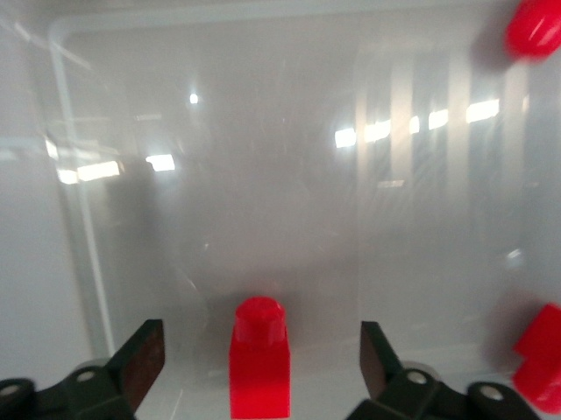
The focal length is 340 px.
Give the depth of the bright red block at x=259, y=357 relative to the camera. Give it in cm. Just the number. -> 17.0
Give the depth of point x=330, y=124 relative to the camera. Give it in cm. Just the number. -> 19.1
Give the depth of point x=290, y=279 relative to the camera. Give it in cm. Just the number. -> 20.2
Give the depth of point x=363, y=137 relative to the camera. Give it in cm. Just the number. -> 19.3
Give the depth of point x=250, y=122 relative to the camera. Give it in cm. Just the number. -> 18.8
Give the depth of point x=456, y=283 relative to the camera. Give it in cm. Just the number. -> 20.9
